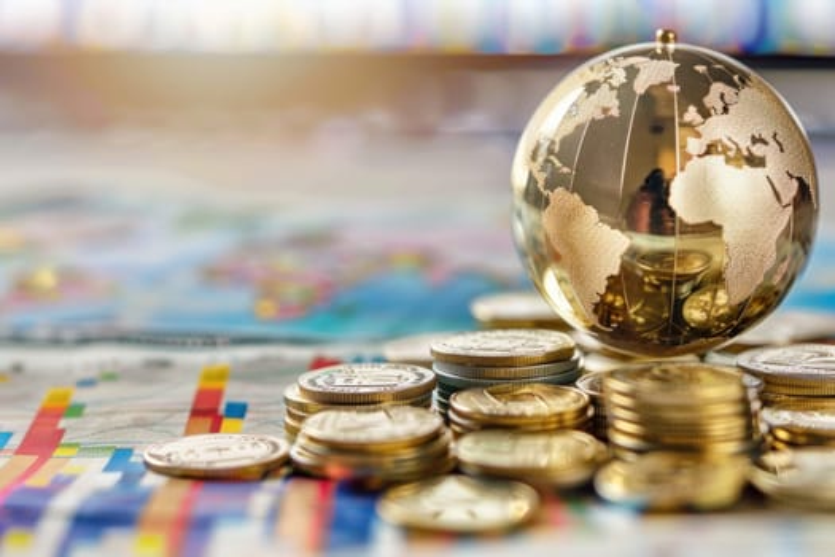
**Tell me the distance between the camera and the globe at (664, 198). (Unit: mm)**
299

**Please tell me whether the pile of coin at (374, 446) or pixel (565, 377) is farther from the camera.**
pixel (565, 377)

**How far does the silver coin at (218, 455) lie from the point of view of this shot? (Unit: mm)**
296

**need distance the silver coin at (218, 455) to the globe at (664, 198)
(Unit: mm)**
84

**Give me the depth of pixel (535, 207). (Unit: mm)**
314

